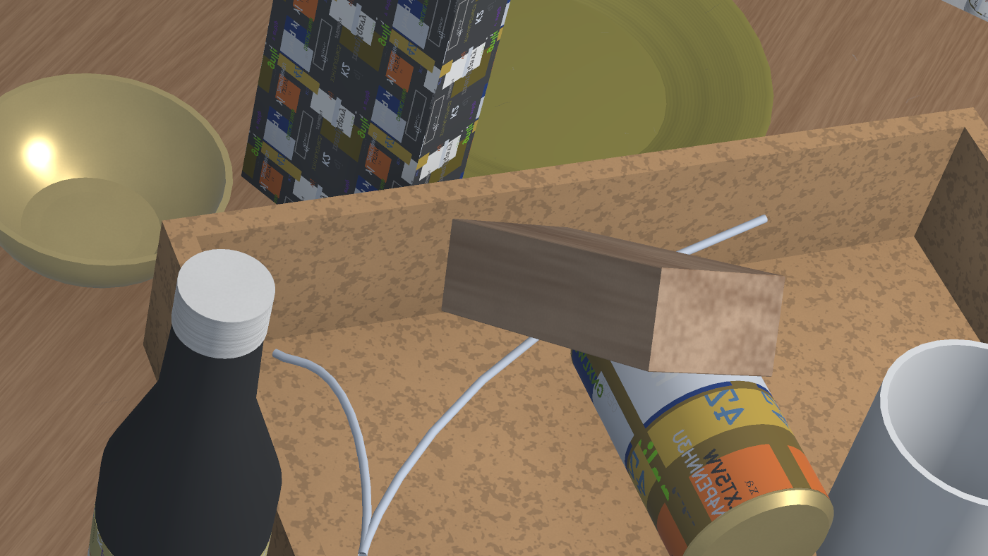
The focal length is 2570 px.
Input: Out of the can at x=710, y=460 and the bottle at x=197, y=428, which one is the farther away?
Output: From the camera's viewpoint, the farther of the can at x=710, y=460 and the bottle at x=197, y=428 is the can.
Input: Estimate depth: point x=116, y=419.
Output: The picture puts point x=116, y=419 at a depth of 40.8 in.
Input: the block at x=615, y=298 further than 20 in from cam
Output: Yes
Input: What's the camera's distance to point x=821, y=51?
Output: The camera sees point x=821, y=51 at a depth of 50.5 in.
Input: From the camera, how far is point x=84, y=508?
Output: The picture puts point x=84, y=508 at a depth of 39.5 in.
